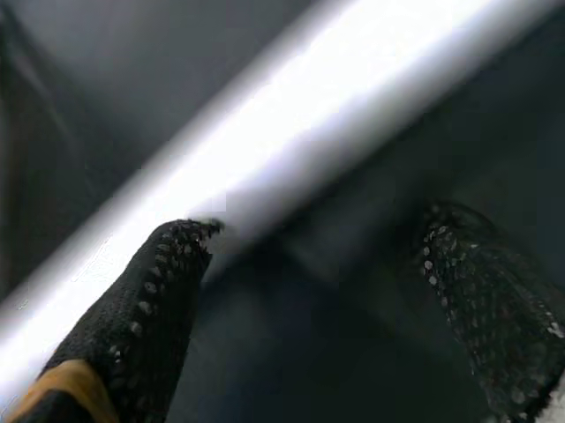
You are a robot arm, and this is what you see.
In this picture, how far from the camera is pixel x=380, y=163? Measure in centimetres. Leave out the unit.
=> 9.3
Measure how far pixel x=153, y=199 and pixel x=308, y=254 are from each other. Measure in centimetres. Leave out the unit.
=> 4.8
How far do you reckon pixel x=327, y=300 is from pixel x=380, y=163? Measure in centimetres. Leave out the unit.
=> 4.6
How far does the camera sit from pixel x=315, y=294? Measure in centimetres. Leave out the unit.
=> 11.1
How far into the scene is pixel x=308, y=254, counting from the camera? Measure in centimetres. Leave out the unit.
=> 10.3
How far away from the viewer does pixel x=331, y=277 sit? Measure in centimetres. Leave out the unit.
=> 10.9
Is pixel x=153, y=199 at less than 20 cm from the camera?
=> Yes.
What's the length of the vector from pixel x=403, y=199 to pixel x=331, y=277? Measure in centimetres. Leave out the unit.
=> 3.2
